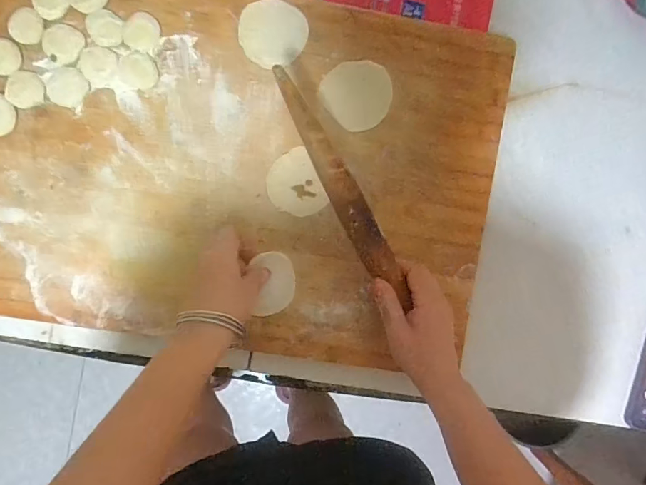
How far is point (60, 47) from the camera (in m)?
0.414
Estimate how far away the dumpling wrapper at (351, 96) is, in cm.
44.2
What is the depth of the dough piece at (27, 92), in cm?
41.6
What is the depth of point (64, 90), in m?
0.417
